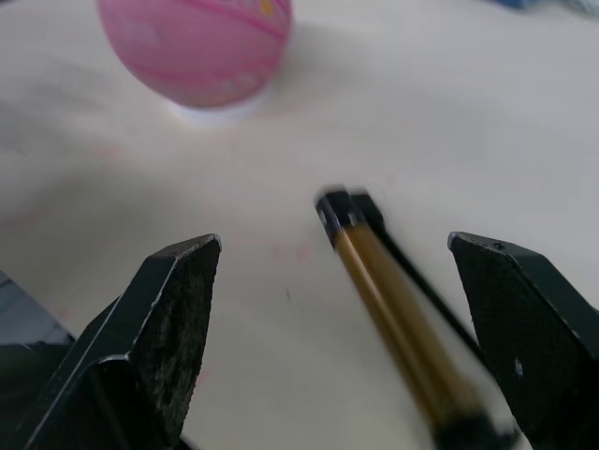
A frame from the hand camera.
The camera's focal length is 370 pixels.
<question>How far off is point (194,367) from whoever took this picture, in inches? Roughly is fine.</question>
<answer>3 inches.</answer>
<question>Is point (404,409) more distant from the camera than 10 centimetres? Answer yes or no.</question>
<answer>Yes.</answer>
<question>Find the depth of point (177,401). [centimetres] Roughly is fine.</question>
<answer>7 centimetres.</answer>
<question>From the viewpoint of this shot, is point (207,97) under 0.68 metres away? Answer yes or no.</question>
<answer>Yes.</answer>
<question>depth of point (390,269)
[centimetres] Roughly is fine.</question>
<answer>24 centimetres.</answer>
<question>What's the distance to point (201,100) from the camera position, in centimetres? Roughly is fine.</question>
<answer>35 centimetres.</answer>
